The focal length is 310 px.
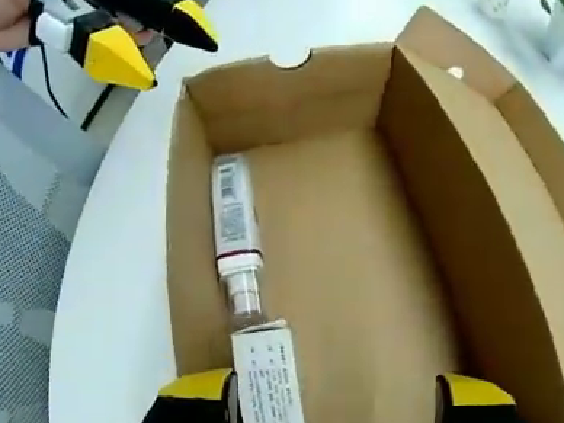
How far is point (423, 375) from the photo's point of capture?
16.1 centimetres

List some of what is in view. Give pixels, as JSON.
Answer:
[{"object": "small clear bottle", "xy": [237, 237]}]

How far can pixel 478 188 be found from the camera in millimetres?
134

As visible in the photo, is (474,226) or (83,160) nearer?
(474,226)

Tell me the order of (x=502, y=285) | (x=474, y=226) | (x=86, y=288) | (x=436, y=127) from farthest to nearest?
(x=86, y=288), (x=436, y=127), (x=474, y=226), (x=502, y=285)

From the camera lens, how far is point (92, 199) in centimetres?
26.5

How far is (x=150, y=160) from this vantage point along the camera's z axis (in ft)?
0.91

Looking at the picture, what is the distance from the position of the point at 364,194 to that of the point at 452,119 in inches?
3.75

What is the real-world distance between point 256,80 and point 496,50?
39.2 centimetres

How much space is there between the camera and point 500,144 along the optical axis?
180 millimetres

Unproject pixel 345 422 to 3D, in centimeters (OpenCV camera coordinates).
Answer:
(3.4, 12.9, 15.4)

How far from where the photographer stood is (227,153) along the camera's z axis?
255mm

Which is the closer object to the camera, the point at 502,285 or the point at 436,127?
the point at 502,285

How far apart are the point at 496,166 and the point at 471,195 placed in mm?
29

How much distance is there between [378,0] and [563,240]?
464 mm

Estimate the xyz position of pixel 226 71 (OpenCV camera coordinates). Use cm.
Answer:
(-4.1, -9.4, 19.2)

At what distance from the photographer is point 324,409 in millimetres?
160

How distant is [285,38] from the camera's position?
358 mm
